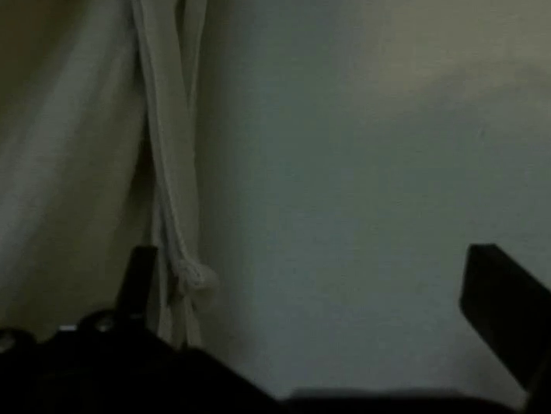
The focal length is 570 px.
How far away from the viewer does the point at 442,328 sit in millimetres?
237

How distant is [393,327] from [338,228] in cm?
5.5

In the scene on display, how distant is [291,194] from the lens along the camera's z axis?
0.299 meters

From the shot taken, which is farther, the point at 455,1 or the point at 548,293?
the point at 455,1

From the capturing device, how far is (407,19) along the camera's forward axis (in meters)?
0.355

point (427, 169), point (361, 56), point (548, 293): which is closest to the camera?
point (548, 293)

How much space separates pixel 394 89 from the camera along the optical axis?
1.047 ft

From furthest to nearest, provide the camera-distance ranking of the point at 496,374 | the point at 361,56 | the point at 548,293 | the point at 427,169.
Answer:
the point at 361,56 > the point at 427,169 > the point at 496,374 > the point at 548,293

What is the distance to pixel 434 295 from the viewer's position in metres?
0.244

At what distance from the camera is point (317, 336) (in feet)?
0.826

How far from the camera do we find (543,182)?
25.7 centimetres

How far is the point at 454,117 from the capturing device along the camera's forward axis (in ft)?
0.963

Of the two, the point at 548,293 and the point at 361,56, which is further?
the point at 361,56

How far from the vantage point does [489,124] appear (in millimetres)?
284

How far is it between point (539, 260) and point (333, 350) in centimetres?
8.9

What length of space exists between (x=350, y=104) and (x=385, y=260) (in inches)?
4.03

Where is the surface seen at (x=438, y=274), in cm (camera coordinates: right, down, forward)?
(6.7, 2.8, 24.9)

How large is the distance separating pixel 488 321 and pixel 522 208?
0.369ft

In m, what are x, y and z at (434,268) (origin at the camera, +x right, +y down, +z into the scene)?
(0.066, 0.026, 0.250)

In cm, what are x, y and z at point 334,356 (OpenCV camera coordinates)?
(2.4, 6.3, 24.5)

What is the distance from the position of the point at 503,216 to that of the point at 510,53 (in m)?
0.103

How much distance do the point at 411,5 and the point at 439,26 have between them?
0.032m
